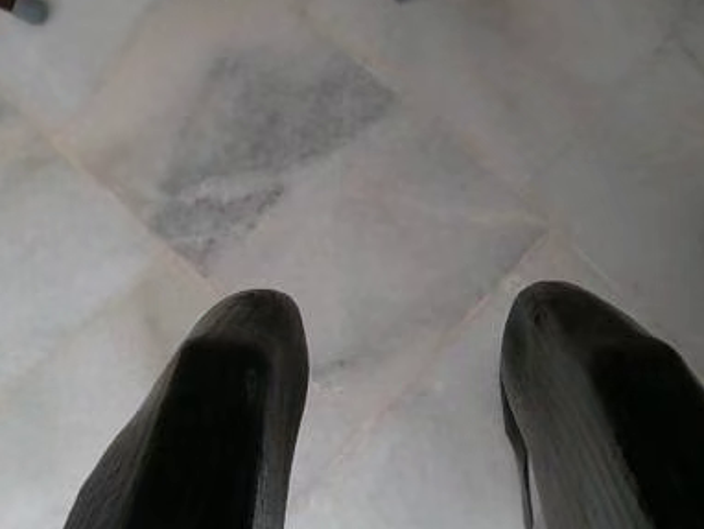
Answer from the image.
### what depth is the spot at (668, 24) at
69.3 cm

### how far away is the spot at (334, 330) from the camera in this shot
70.9 cm

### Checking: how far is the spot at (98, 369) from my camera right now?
75.1 cm

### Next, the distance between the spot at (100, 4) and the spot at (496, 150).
44.9 cm

